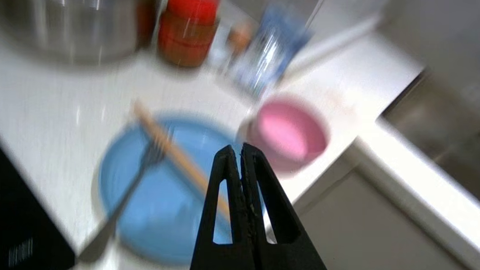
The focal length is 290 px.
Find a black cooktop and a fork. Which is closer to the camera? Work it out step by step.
Black cooktop: at (1, 251), depth ~ 27.4 cm
Fork: at (153, 155), depth ~ 37.6 cm
Comparison: 27.4 < 37.6
Answer: black cooktop
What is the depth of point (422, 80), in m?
0.793
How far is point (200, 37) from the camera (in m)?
0.434
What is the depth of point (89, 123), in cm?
38.8
